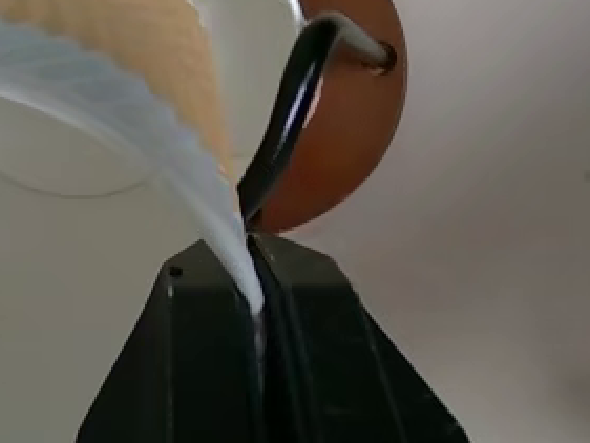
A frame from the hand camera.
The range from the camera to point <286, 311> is 2.9 in.
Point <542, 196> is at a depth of 10.6 in.
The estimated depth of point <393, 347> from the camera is 2.9 in.
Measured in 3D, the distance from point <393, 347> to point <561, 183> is 8.3 in.
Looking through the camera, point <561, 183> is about 10.6 in away.
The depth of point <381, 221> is 11.0 in.
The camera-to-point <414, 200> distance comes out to 10.9 in.
